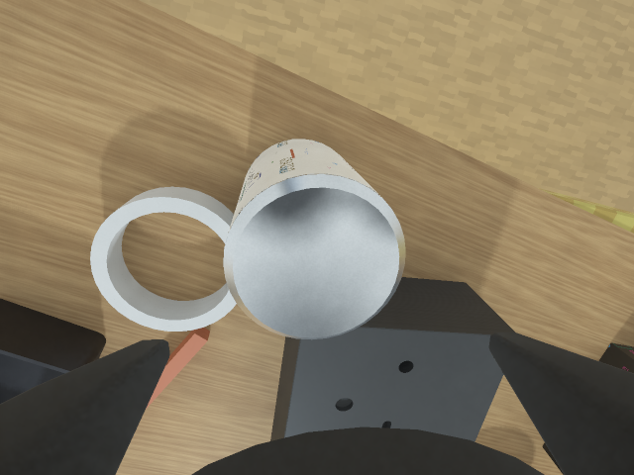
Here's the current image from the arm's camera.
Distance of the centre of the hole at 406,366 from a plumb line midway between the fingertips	0.106 m
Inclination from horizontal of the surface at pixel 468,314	90°
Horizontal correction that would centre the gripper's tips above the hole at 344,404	0.116 m
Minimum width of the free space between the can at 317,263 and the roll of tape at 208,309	0.008 m
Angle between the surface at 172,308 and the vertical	0°
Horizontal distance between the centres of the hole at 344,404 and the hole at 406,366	0.046 m
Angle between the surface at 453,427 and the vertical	90°
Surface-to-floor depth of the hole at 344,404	0.003 m
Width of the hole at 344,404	0.011 m
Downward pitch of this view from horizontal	67°
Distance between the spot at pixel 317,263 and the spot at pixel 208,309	0.133 m
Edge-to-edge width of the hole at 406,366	0.009 m
